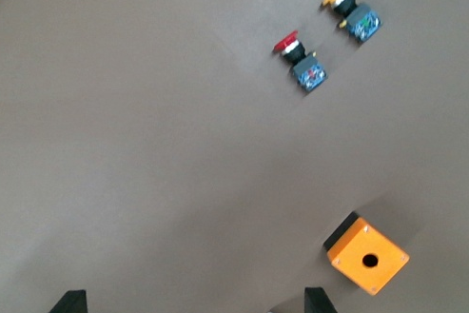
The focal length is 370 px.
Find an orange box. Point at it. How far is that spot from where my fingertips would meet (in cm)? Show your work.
Where the fingertips would meet: pixel (195, 295), depth ~ 16.4 cm
Orange box: pixel (361, 252), depth ~ 49.4 cm
Forward = object depth - fingertip depth = 49.4 - 16.4 = 33.0 cm
Right of the fingertips ~ 20.1 cm
Down from the fingertips ~ 6.3 cm
Total distance = sqrt(forward**2 + right**2 + down**2) = sqrt(33.0**2 + 20.1**2 + 6.3**2) = 39.1 cm
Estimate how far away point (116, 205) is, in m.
0.574
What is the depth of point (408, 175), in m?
0.534
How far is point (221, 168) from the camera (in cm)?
55.2
